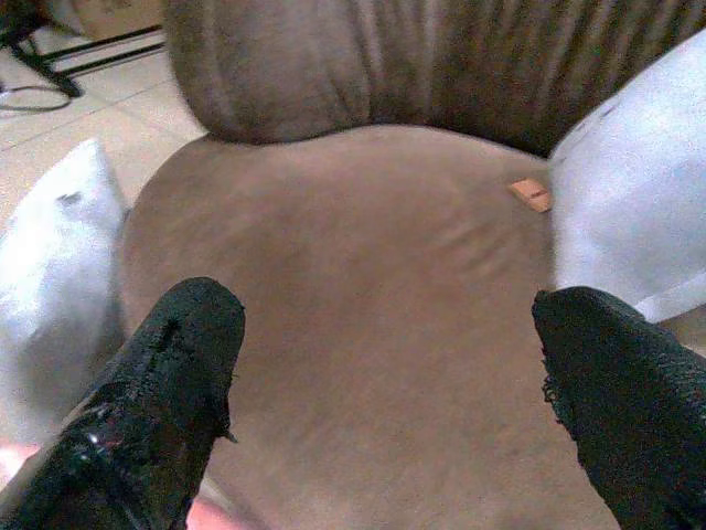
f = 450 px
Query: how far is it point column 467, row 92 to the small tan tag at column 532, row 194
Measure in cm. Digits only.
Result: 17.2
Query: farther from camera: point column 467, row 92 than the small tan tag at column 532, row 194?
Result: yes
Query: Does point column 522, row 456 lie farther from the camera than point column 149, row 491?
Result: yes
Query: How far from the camera would you say point column 566, row 257 is (cm)? Digits only.
Result: 36.1
